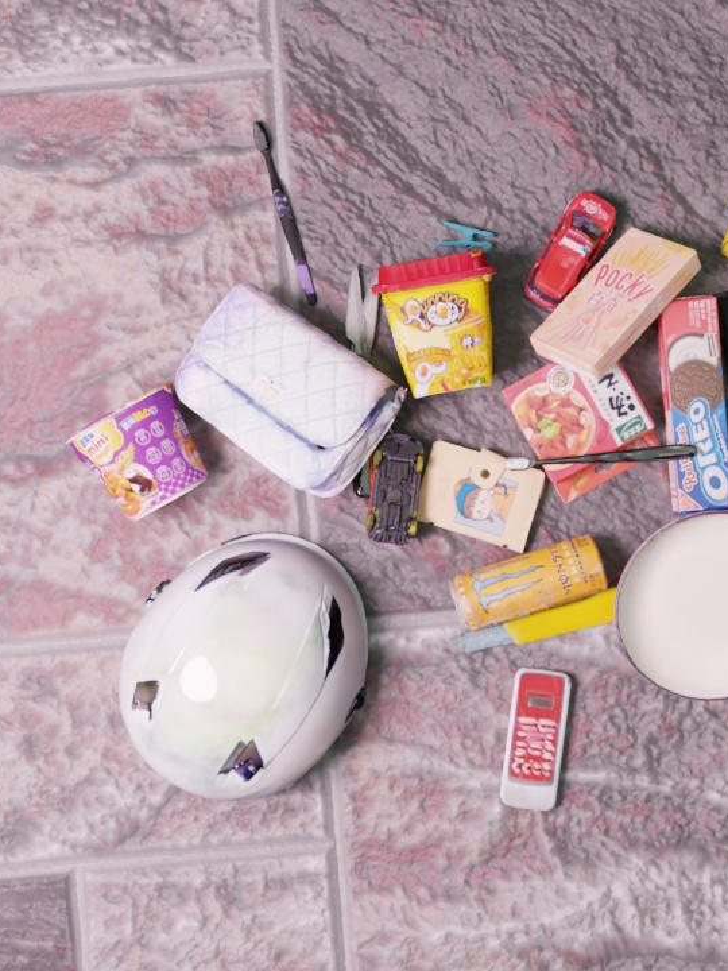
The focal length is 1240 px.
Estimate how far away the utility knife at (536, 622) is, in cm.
120.6
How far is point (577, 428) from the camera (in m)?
1.17
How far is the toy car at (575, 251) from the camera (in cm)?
119.6
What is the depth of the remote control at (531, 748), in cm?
120.5
